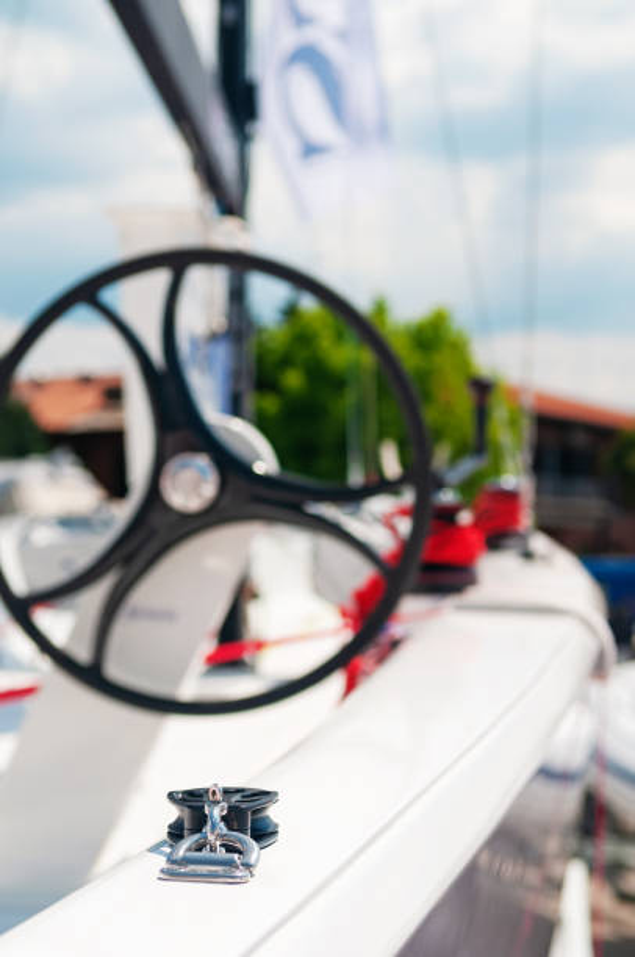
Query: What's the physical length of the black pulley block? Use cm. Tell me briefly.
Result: The longest measurement of the black pulley block is around 7.0 centimetres.
